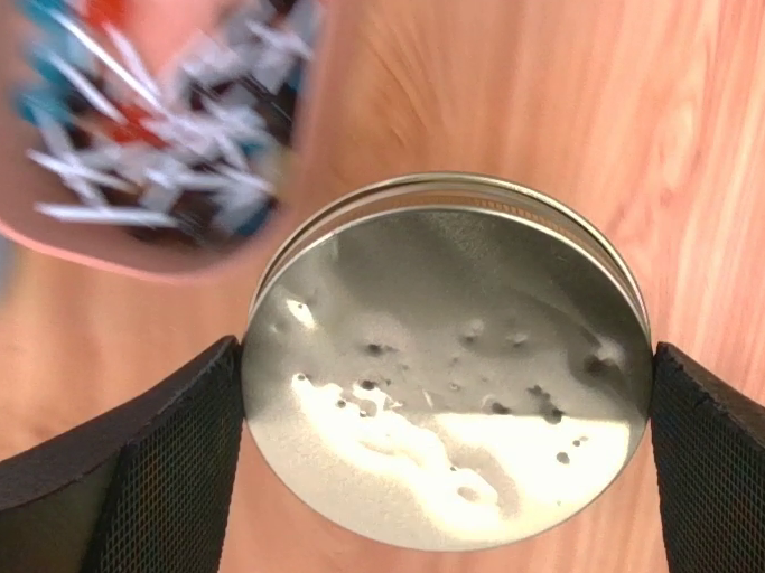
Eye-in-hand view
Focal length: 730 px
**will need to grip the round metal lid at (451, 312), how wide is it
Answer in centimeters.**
7.5 centimeters

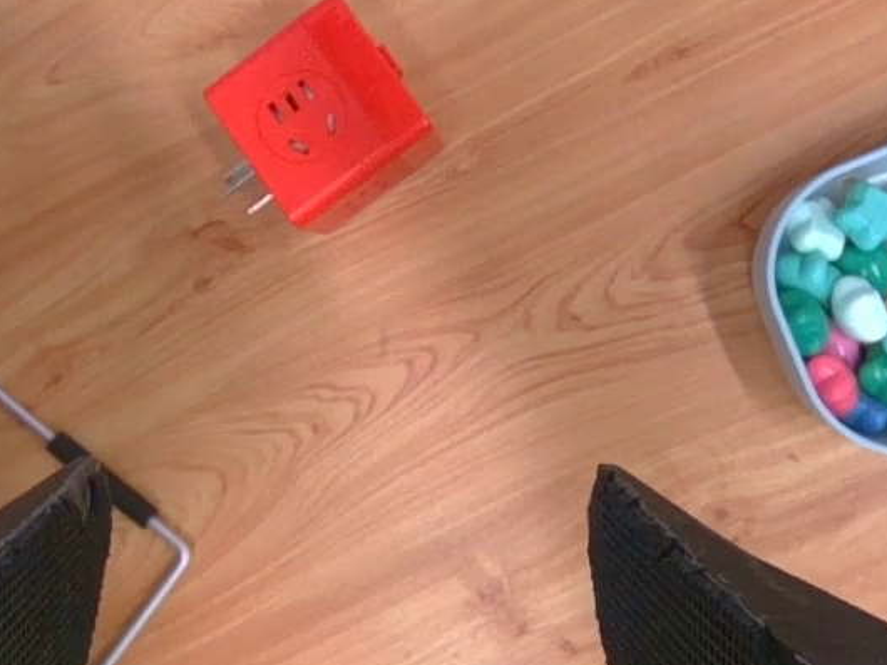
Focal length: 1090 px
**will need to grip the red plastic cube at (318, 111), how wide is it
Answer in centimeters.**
6.0 centimeters

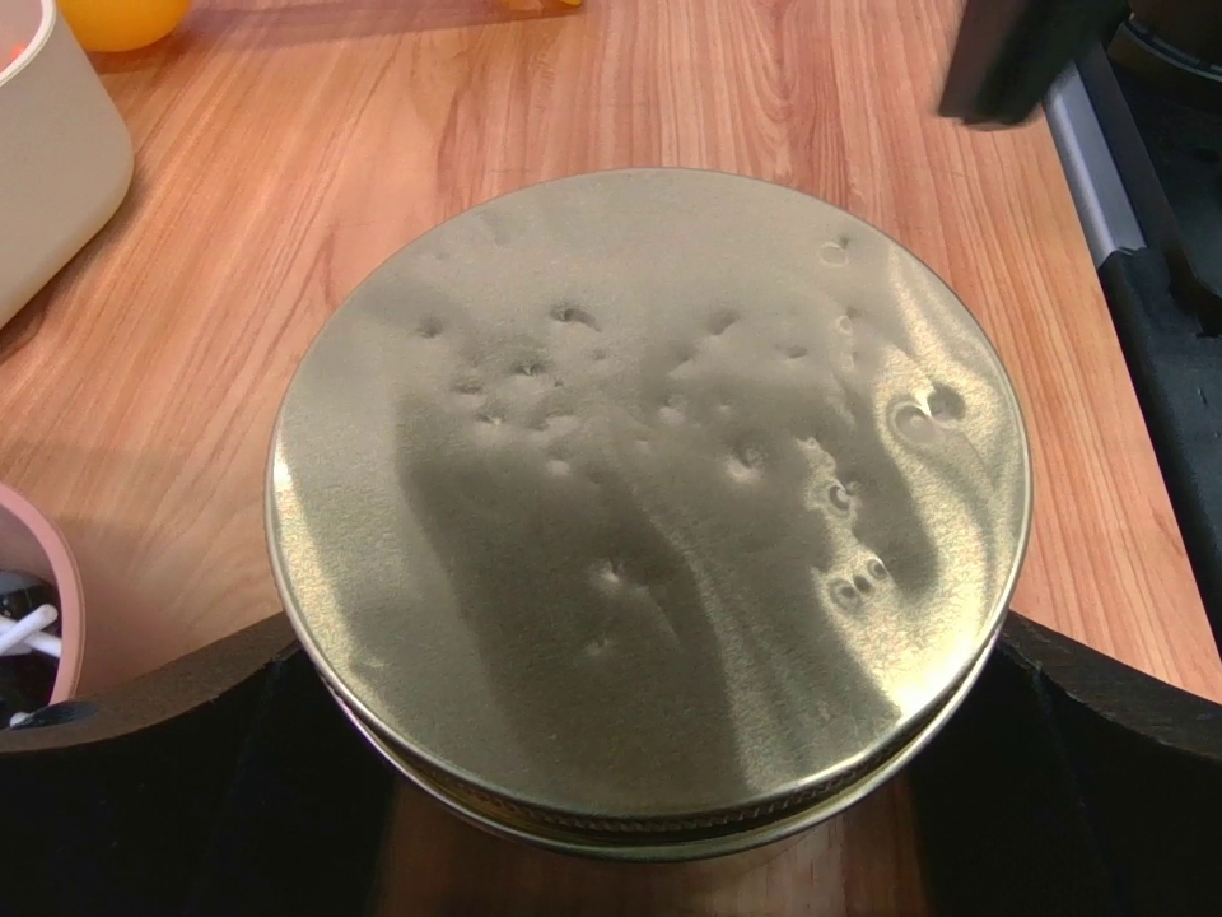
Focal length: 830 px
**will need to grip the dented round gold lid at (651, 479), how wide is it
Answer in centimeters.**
7.5 centimeters

